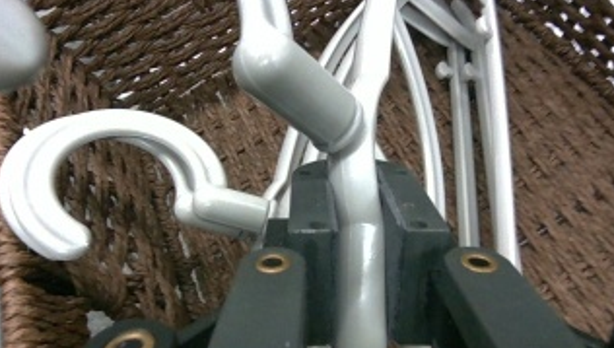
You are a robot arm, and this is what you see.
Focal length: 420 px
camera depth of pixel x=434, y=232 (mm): 78
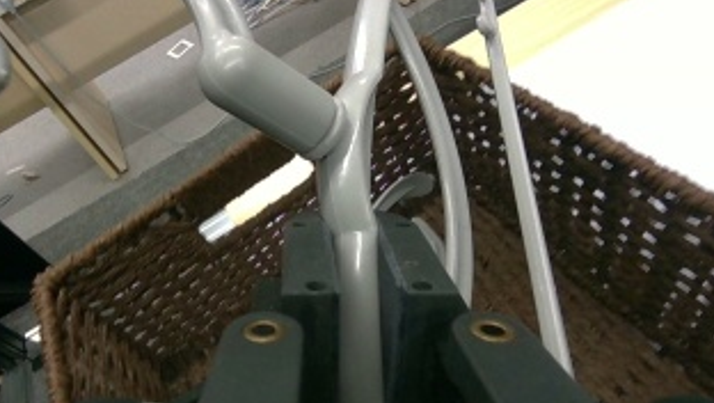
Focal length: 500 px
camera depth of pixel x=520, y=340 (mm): 71
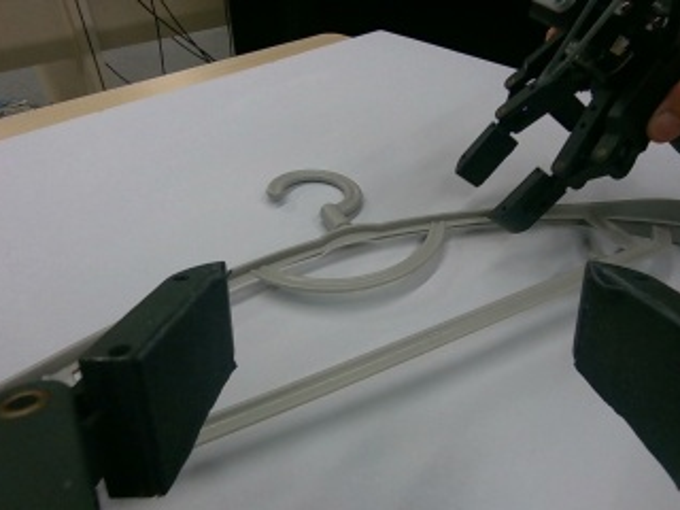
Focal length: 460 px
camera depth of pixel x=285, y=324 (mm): 233
